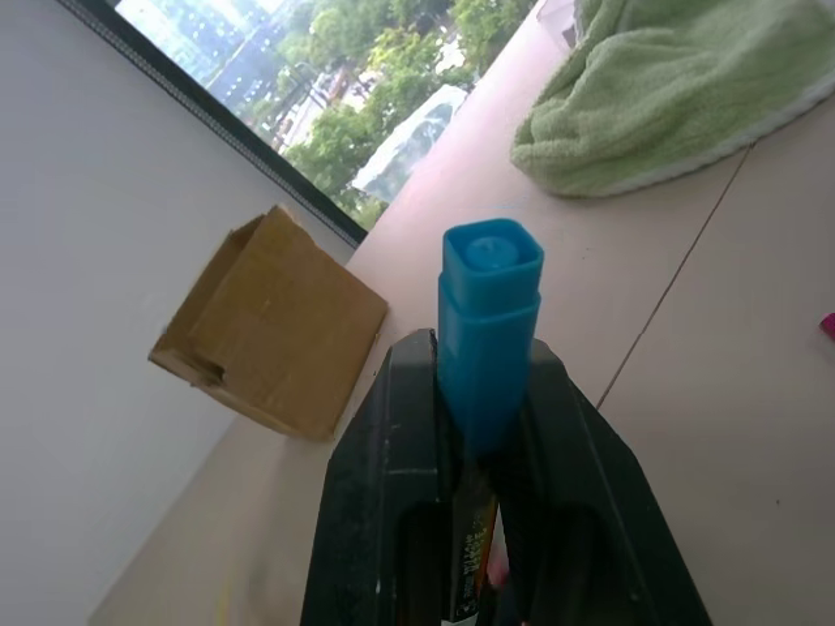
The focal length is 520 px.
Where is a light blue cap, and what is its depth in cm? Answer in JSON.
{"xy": [487, 320], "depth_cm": 5.9}
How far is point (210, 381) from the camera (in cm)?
37.1
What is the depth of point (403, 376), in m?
0.07
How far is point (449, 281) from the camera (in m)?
0.06
